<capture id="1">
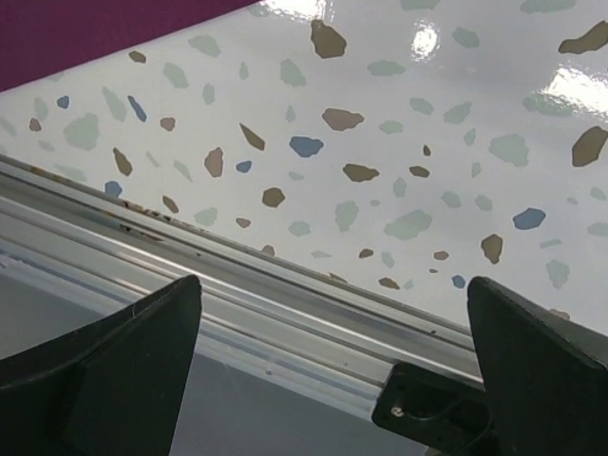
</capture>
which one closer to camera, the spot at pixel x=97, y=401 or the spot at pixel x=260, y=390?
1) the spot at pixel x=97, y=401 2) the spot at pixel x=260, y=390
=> 1)
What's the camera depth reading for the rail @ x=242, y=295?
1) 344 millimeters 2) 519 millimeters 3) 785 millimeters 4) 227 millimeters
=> 1)
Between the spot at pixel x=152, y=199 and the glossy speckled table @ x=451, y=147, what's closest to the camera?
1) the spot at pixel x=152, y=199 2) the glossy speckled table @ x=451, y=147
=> 2)
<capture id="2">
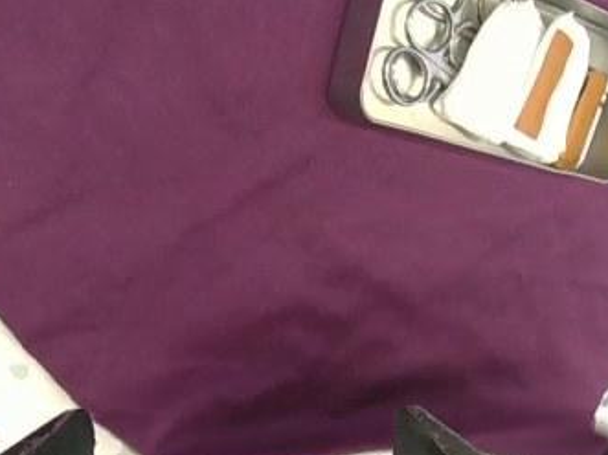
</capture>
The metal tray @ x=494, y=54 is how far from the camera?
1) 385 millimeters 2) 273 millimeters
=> 1)
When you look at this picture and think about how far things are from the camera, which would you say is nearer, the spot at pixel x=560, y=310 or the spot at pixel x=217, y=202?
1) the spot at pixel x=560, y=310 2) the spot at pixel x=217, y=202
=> 2)
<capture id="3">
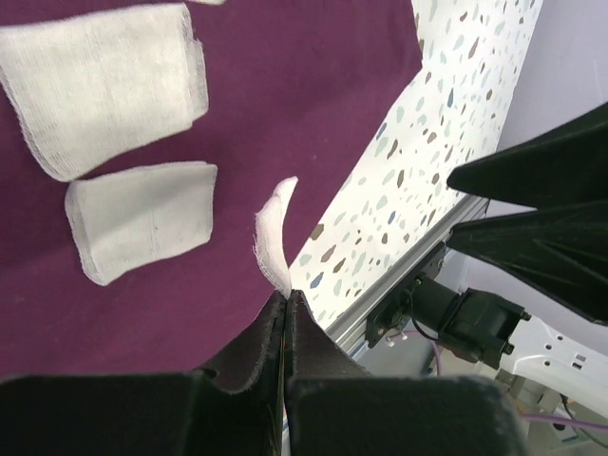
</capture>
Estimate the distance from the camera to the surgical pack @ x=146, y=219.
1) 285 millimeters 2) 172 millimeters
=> 2)
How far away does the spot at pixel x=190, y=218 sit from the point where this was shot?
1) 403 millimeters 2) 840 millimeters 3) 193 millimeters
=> 3)
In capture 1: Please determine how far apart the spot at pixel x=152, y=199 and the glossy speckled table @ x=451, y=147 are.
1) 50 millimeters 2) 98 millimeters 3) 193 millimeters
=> 3)
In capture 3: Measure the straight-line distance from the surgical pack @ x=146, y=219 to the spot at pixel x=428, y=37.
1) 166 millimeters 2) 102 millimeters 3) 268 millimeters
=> 3)
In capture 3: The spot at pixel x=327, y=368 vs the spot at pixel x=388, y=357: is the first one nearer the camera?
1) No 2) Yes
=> 2)
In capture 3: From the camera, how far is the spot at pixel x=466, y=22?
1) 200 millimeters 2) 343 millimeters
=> 2)
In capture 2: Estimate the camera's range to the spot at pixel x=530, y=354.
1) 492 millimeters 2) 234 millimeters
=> 1)
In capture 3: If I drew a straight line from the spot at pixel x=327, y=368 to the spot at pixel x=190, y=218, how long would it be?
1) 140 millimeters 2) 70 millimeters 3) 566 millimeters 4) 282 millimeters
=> 1)
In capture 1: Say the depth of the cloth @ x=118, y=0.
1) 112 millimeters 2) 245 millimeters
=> 2)
